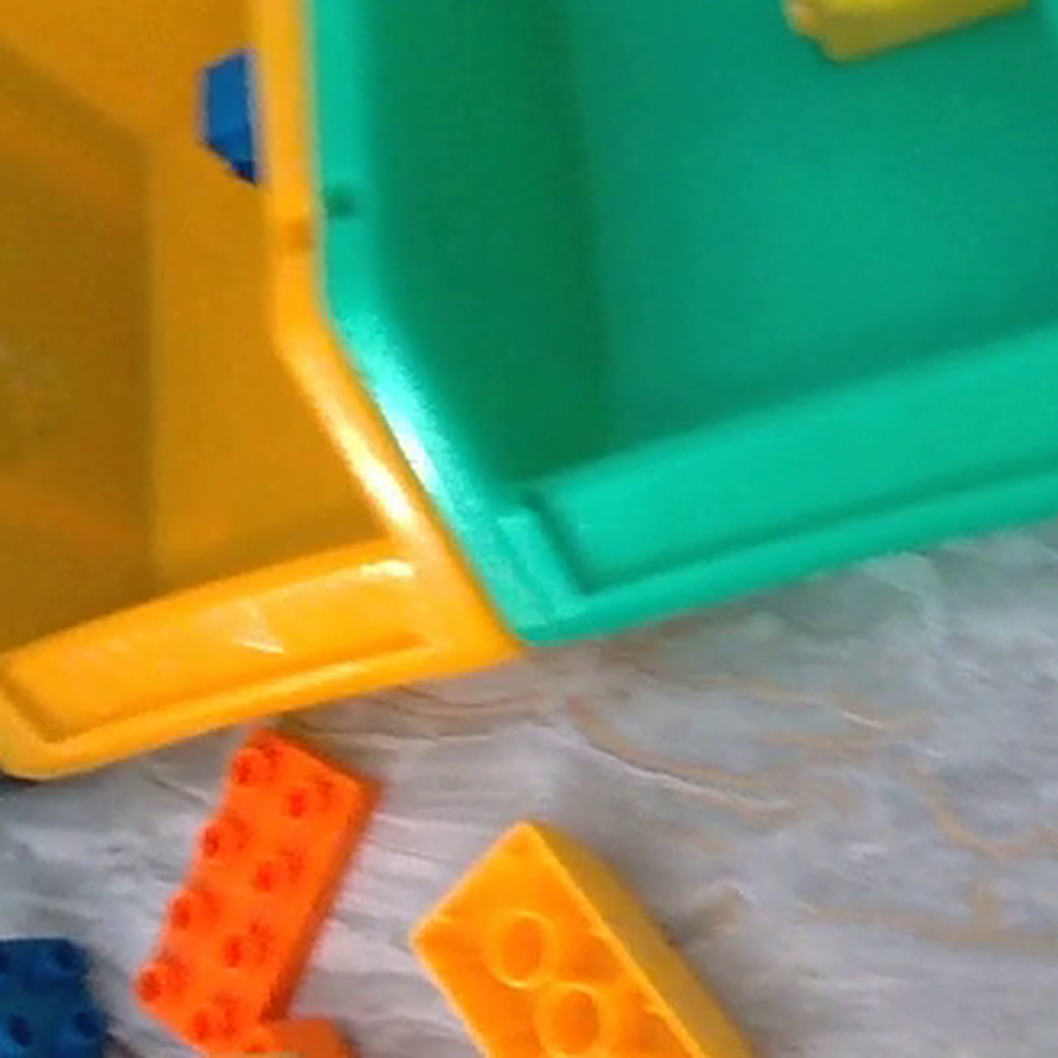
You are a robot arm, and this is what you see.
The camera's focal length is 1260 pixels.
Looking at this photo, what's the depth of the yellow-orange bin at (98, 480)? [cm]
27.9 cm
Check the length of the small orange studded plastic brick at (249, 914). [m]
0.061 m
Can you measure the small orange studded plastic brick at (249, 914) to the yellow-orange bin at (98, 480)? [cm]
10.4 cm
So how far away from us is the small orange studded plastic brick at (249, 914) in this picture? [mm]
254 mm
